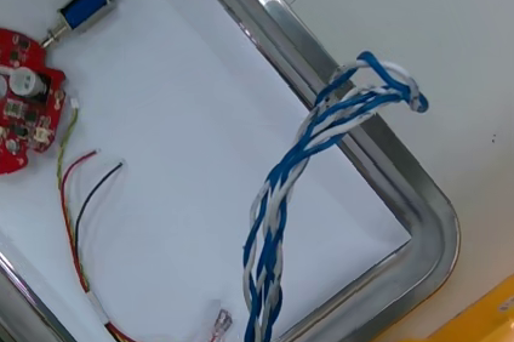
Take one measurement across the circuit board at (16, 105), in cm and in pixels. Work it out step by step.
Physical span ≈ 8.4 cm
Edge pixels: (16, 33), (16, 170)
Apparent span = 170 - 33 = 137 px
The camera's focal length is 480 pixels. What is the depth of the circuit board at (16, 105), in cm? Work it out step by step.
Distance from the camera = focal length × physical span / apparent span = 480 × 8.4 / 137 = 29.4 cm
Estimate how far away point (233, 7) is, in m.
0.28
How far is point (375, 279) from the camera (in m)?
0.29
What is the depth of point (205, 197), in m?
0.30
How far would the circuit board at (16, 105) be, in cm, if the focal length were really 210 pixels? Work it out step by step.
Distance from the camera = focal length × physical span / apparent span = 210 × 8.4 / 137 = 12.9 cm
